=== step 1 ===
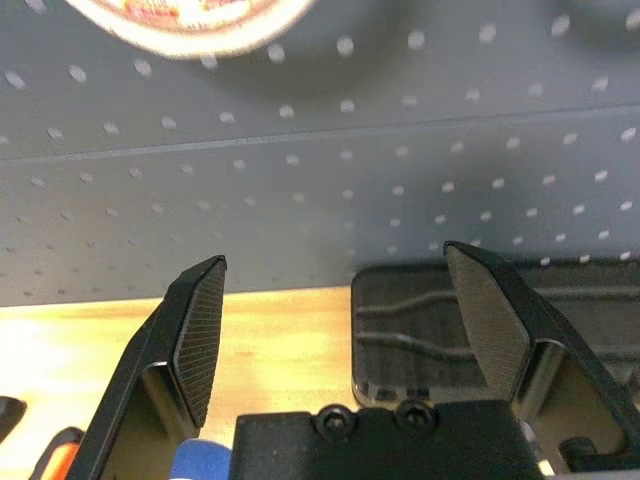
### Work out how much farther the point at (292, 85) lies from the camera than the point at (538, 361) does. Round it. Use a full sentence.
With the point at (538, 361) set to zero depth, the point at (292, 85) sits at 12 centimetres.

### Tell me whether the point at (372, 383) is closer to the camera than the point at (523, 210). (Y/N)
Y

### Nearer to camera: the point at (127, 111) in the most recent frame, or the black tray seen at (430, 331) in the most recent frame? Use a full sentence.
Comparing the point at (127, 111) in the most recent frame and the black tray seen at (430, 331) in the most recent frame, the smaller distance from the camera belongs to the point at (127, 111) in the most recent frame.

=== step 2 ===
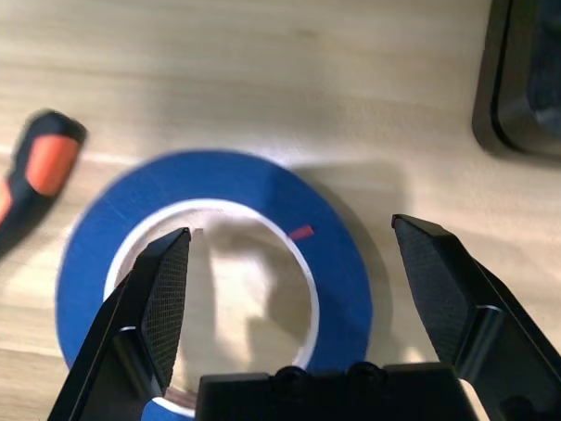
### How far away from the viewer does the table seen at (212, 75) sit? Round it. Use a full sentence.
Seen from the camera, the table seen at (212, 75) lies at a depth of 16 centimetres.

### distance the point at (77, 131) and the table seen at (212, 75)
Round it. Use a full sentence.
As the crow flies, the point at (77, 131) to the table seen at (212, 75) is 6 centimetres.

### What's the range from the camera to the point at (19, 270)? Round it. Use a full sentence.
In camera coordinates, the point at (19, 270) has a depth of 16 centimetres.

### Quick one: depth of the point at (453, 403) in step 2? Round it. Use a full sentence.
The camera's distance to the point at (453, 403) in step 2 comes out to 6 centimetres.

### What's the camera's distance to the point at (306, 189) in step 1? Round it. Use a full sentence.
From the lens, the point at (306, 189) in step 1 is about 26 centimetres away.

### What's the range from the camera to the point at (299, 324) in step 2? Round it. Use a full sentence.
The point at (299, 324) in step 2 lies at roughly 16 centimetres from the camera.

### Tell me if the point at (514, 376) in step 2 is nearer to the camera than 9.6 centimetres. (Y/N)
Y

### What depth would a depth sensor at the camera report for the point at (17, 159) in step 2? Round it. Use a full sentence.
The estimated depth of the point at (17, 159) in step 2 from the camera is 15 centimetres.

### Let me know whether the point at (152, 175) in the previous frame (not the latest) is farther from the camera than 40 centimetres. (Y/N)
N

